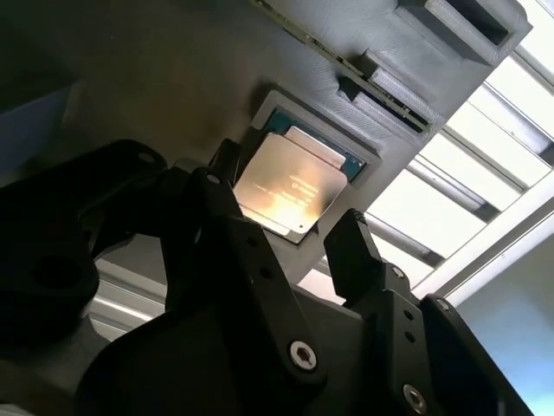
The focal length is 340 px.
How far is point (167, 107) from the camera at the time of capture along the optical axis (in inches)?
5.83

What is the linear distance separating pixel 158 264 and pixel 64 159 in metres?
0.07

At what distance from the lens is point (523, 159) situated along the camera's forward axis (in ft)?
0.56

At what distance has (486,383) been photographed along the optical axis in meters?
0.08

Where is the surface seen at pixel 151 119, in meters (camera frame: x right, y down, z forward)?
(-0.055, -0.039, 0.151)

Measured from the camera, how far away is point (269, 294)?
73 mm

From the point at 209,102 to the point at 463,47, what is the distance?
100 mm

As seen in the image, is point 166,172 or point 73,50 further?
point 73,50

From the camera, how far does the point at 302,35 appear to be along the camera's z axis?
130 millimetres

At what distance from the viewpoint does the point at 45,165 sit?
162 millimetres

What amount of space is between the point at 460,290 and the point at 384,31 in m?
0.17

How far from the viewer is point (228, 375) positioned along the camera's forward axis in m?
0.06

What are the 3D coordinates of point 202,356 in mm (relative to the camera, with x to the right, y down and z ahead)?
(-14, 28, 64)

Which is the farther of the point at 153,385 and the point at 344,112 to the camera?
the point at 344,112

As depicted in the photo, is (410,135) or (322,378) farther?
(410,135)

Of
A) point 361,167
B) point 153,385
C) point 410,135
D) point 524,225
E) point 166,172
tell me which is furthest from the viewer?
point 524,225

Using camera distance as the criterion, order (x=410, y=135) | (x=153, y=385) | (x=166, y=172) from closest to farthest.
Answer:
(x=153, y=385)
(x=166, y=172)
(x=410, y=135)

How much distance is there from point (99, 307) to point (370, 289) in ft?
0.61

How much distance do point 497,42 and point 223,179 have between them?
10.3 cm

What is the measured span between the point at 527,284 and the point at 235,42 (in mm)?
281

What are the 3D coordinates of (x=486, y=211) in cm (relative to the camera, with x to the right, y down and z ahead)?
(11.6, 0.2, 18.8)

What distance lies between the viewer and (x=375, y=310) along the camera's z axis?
9.6 centimetres

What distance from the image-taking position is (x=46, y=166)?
0.533 feet
